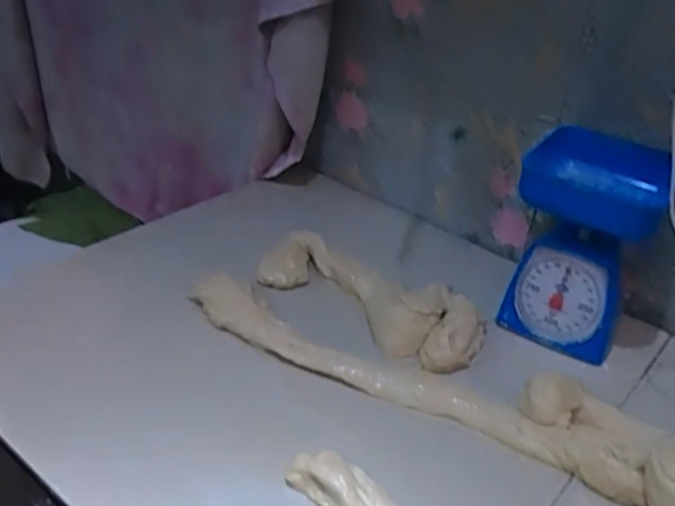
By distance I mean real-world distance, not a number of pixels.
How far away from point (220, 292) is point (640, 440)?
46.0 centimetres

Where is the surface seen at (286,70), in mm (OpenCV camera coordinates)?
(-72, -258, 980)

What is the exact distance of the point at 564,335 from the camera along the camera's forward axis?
74.0cm

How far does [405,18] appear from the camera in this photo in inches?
32.22

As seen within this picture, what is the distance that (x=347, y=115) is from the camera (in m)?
0.966

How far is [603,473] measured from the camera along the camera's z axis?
595 mm

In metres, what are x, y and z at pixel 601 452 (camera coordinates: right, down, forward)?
(0.232, 0.176, 0.599)

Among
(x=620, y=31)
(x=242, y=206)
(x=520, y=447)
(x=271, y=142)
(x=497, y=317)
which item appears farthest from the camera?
(x=271, y=142)

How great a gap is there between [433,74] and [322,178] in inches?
10.11

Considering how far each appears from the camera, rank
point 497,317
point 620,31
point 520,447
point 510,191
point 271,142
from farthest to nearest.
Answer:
point 271,142
point 510,191
point 497,317
point 620,31
point 520,447

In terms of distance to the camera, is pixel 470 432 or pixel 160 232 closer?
pixel 470 432

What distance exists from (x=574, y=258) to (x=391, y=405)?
0.246m

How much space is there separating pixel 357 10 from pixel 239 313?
377mm

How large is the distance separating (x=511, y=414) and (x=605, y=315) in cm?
16.8

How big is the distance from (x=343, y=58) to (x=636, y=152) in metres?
0.373

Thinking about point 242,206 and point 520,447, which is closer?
point 520,447

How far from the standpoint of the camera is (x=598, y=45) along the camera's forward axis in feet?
2.334

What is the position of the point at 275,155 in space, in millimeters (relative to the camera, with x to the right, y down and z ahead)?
(-101, -160, 1137)

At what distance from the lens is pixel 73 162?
1.901m

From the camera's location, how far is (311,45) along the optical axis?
0.932 m

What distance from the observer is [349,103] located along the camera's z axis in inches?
37.31

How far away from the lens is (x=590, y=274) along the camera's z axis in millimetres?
708

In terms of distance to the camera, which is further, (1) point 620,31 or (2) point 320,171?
(2) point 320,171
